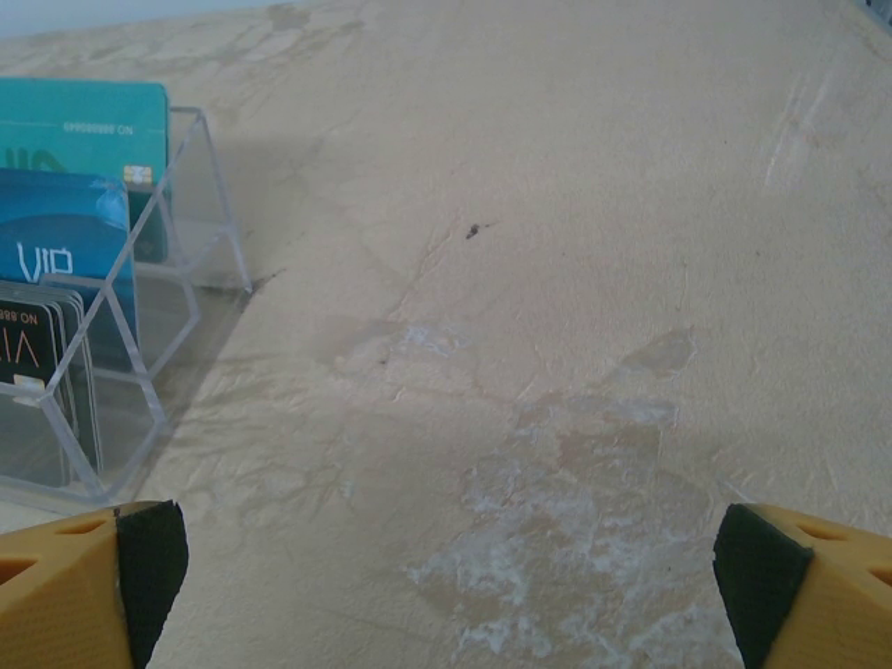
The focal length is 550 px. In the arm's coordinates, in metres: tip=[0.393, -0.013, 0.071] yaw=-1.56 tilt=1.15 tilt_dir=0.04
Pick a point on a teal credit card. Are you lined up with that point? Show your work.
Teal credit card: at (78, 126)
Where the gripper would land, going straight down: (466, 608)
Error right in the image ≈ -0.122 m
Error up in the image ≈ 0.133 m
Image right, in the arm's axes = (cos(yaw), sin(yaw)) = (cos(-1.56), sin(-1.56)) = (0.011, -1.000)
Image up, in the arm's axes = (-sin(yaw), cos(yaw)) = (1.000, 0.011)
Move = error right × image right + error up × image up = -0.122 × (0.011, -1.000) + 0.133 × (1.000, 0.011) = (0.132, 0.123) m
Target = tip + move = (0.393, -0.013) + (0.132, 0.123) = (0.525, 0.110) m
Distance to move = √(0.132² + 0.123²) = 0.180 m
Lined up (within 0.02 m)? 0.180 ≥ 0.02, so no
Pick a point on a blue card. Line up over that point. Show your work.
Blue card: at (63, 222)
Where the gripper would land, going straight down: (466, 608)
Error right in the image ≈ -0.117 m
Error up in the image ≈ 0.096 m
Image right, in the arm's axes = (cos(yaw), sin(yaw)) = (cos(-1.56), sin(-1.56)) = (0.011, -1.000)
Image up, in the arm's axes = (-sin(yaw), cos(yaw)) = (1.000, 0.011)
Move = error right × image right + error up × image up = -0.117 × (0.011, -1.000) + 0.096 × (1.000, 0.011) = (0.095, 0.118) m
Target = tip + move = (0.393, -0.013) + (0.095, 0.118) = (0.488, 0.105) m
Distance to move = √(0.095² + 0.118²) = 0.151 m
Lined up before moving (within 0.02 m)? 0.151 ≥ 0.02, so no
